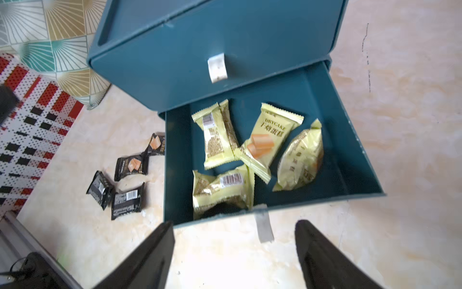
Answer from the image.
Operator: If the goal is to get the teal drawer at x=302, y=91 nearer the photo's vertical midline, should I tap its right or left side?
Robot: Right.
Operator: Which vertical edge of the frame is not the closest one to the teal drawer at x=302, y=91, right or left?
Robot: Left.
